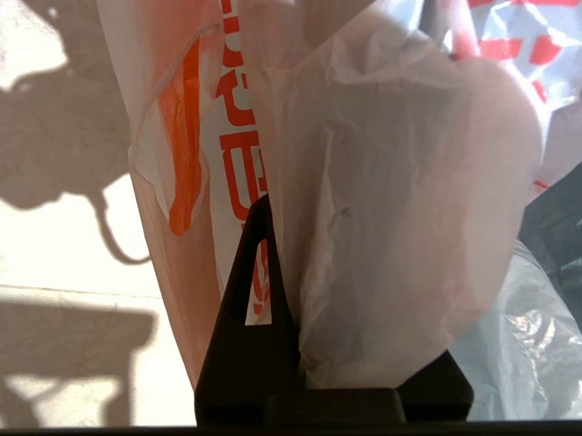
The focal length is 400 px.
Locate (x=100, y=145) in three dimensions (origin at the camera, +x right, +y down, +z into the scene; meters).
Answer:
(-0.157, -0.060, 0.312)

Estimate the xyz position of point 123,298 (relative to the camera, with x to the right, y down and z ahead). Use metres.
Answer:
(-0.164, 0.079, 0.370)

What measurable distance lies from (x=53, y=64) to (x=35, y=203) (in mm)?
113

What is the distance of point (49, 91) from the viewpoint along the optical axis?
0.938 ft

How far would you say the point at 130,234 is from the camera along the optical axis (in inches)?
13.72

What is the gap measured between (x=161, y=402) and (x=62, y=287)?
7.20 inches

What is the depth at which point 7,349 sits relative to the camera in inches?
13.83

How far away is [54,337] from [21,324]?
32mm

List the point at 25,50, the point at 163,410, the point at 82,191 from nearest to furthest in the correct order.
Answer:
1. the point at 25,50
2. the point at 82,191
3. the point at 163,410

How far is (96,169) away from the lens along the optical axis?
0.318 meters

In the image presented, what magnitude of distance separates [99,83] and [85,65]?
15 mm

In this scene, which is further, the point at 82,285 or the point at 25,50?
the point at 82,285

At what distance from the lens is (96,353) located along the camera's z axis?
1.257 feet

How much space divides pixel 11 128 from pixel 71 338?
0.672 ft

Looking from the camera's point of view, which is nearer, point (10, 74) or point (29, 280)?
point (10, 74)

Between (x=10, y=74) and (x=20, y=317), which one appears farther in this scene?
(x=20, y=317)

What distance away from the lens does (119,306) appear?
0.372 meters

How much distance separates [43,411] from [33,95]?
321 millimetres

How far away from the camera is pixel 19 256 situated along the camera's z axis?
32.4 cm

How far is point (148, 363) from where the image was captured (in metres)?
0.408

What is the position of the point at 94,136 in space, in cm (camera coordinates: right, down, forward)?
(-16.0, -6.6, 30.8)

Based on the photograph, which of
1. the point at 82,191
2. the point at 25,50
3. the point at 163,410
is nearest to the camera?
the point at 25,50

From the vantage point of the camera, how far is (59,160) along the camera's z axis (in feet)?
1.004
